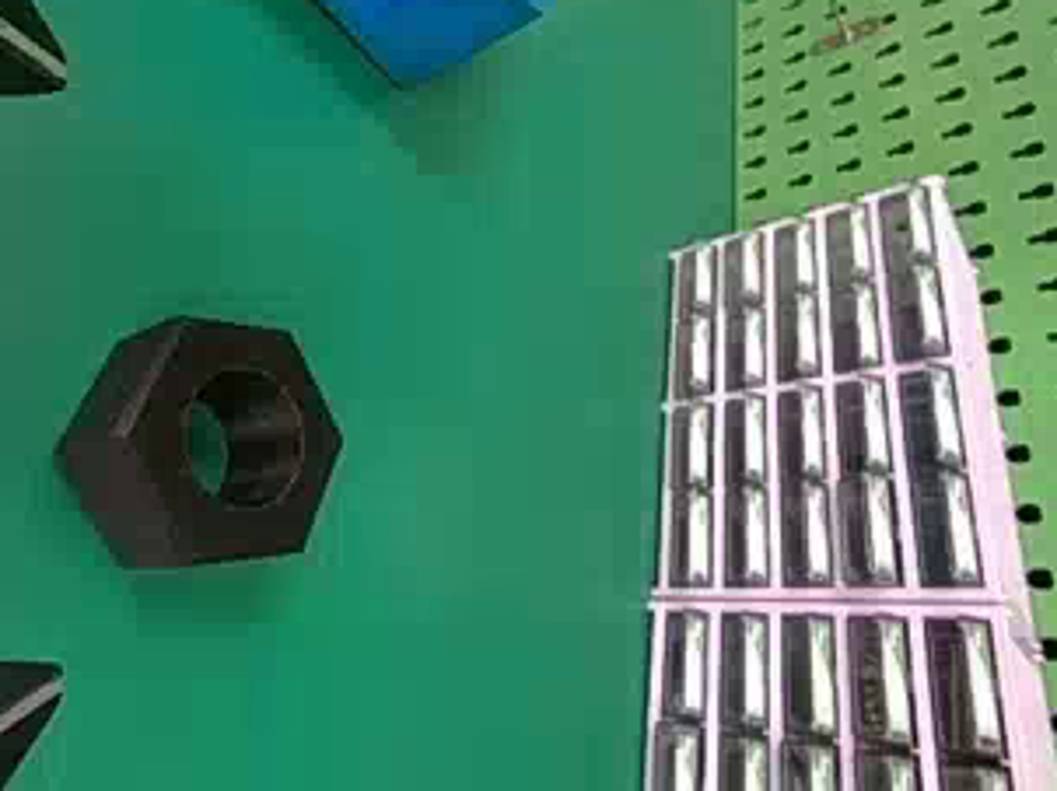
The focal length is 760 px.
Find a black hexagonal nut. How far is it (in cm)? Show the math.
Pixel: (197, 362)
Opposite edges: (61, 456), (332, 424)
Apparent size = √((332 − 61)² + (456 − 424)²) = 273 px
True size ≈ 9.9 cm
Distance from the camera = focal length × true size ÷ apparent size = 760 × 9.9 ÷ 273 = 27.6 cm
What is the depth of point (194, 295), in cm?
32.4
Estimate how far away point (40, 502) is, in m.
0.265
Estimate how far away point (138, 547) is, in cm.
26.4
